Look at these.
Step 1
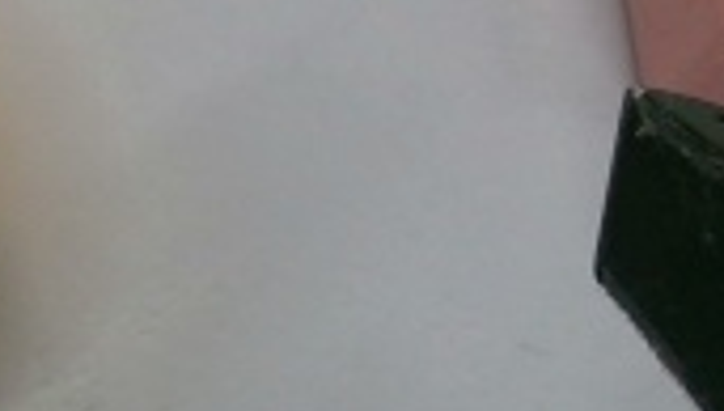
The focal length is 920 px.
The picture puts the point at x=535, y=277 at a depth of 9.4 inches.
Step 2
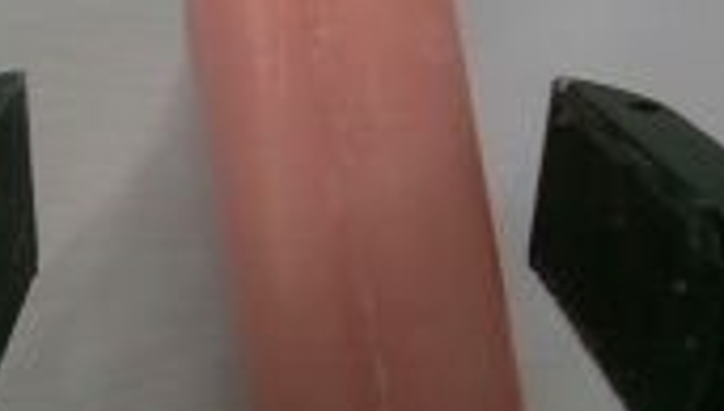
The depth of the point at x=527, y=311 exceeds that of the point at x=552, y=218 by 1.8 inches.
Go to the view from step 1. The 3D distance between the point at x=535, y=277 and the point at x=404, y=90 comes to 2.3 inches.
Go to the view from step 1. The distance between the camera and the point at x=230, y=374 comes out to 8.4 inches.
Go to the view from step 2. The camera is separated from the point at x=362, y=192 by 3.9 inches.
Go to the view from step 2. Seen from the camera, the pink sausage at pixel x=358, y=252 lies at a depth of 3.9 inches.
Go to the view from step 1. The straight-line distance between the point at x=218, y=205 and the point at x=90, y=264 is 1.4 inches.
